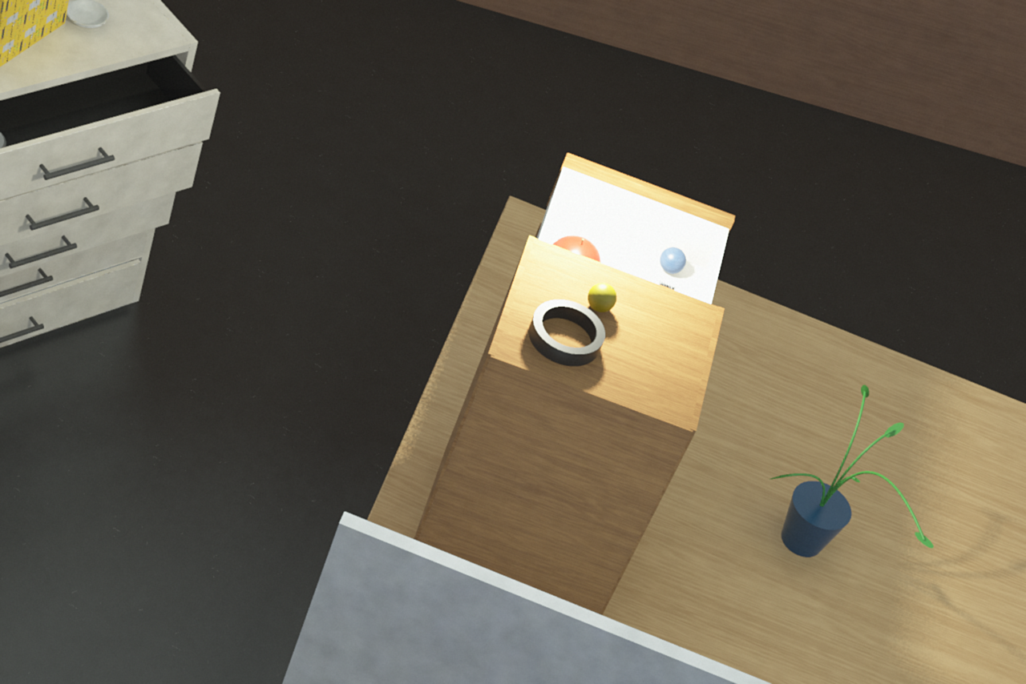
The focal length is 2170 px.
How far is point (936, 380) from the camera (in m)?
3.748
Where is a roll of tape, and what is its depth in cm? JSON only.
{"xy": [559, 349], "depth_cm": 282.9}
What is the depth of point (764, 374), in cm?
363.5
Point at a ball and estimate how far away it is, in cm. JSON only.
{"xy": [672, 259], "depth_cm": 317.8}
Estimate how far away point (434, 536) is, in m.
3.068
